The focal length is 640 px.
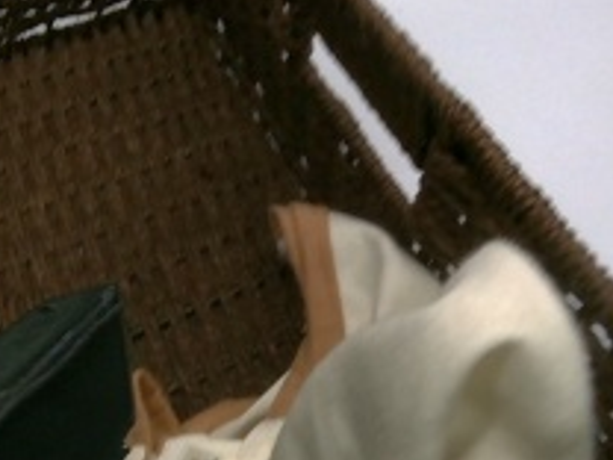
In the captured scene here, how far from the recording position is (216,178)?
29.0cm

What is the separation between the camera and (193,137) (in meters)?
0.304

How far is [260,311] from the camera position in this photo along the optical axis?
253mm

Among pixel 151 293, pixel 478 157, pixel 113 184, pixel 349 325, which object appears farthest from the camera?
pixel 113 184

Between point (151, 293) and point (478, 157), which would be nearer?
point (478, 157)

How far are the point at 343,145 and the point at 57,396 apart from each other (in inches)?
6.68

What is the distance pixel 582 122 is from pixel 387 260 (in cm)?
18.1

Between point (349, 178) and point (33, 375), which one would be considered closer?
point (33, 375)

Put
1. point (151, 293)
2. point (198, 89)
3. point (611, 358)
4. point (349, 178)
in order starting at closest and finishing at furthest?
point (611, 358), point (349, 178), point (151, 293), point (198, 89)

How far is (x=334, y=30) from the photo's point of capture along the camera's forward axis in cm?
20.0

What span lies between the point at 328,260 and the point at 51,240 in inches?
4.99

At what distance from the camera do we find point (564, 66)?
34.7 cm

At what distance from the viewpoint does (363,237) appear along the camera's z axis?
210mm

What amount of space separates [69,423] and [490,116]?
11.39 inches

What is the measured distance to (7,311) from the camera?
25.2 centimetres

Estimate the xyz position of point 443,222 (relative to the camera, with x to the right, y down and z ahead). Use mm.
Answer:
(38, -2, 175)

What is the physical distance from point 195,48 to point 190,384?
18.2cm

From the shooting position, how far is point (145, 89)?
0.321 m

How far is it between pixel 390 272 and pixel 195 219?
0.110 meters

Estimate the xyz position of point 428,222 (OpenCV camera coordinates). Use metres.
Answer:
(0.035, -0.002, 0.183)

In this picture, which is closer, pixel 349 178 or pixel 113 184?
pixel 349 178

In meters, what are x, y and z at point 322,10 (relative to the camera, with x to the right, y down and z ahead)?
(0.005, -0.068, 0.204)

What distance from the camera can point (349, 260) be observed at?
21.1 centimetres
